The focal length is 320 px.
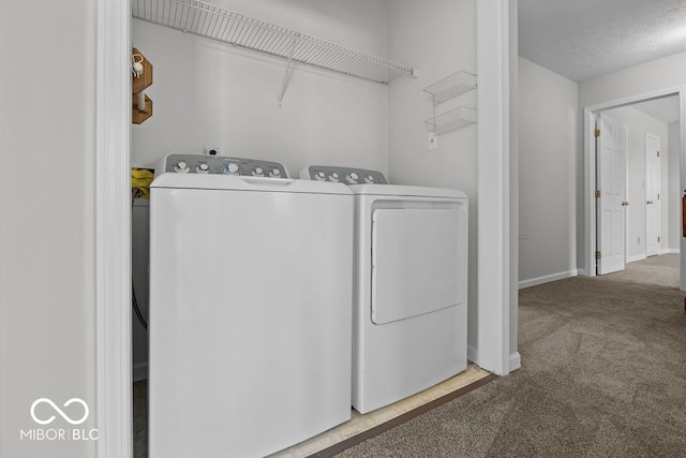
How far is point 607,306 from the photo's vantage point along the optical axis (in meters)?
2.69

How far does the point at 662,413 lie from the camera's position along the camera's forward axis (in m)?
1.23

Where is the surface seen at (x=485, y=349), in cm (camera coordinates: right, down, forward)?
(72, 61, 160)

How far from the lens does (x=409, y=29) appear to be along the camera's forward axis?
210 cm

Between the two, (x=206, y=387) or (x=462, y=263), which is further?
(x=462, y=263)

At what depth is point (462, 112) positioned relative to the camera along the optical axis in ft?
5.63

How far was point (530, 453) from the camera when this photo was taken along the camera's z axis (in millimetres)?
1038

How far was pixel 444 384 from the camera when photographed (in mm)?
1491

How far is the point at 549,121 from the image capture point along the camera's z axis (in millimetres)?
3646

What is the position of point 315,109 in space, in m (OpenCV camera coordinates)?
(-0.17, -0.76, 2.03)

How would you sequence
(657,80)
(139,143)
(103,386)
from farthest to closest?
(657,80), (139,143), (103,386)

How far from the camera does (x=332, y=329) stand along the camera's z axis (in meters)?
1.15

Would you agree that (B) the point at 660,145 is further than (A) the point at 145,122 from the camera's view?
Yes

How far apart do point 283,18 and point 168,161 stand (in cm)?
117

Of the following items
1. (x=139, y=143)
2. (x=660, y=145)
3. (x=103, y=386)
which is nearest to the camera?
(x=103, y=386)

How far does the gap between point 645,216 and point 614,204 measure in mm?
1819

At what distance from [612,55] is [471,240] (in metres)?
3.39

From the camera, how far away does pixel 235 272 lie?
957 mm

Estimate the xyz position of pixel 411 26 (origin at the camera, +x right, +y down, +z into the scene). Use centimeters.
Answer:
(45, -134, 209)

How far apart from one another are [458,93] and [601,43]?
2.66 meters

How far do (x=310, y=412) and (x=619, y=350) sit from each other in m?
1.83

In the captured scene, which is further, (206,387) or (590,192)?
(590,192)

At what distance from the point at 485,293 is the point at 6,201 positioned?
1.75 m
